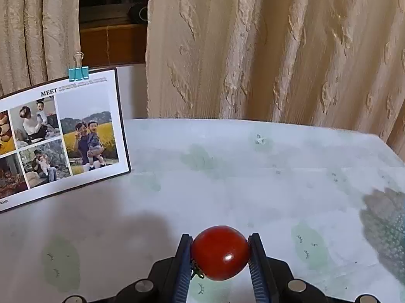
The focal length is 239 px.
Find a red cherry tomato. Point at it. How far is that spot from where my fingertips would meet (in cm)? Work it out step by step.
Where the fingertips would meet: at (220, 242), depth ≈ 13.1 cm
Red cherry tomato: at (220, 252), depth ≈ 10.8 cm
Ahead = object depth - fingertip depth = 10.8 - 13.1 = -2.3 cm
Right of the fingertips ≈ 0.0 cm
Down from the fingertips ≈ -0.1 cm
Distance = sqrt(ahead^2 + right^2 + down^2) = sqrt((-2.3)^2 + 0.0^2 + (-0.1)^2) = 2.3 cm
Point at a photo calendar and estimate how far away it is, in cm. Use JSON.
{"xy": [29, 149], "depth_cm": 22.6}
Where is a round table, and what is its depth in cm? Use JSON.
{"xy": [261, 172], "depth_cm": 35.2}
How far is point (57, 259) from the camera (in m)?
0.200
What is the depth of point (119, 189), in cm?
29.1
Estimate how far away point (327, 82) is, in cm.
58.7
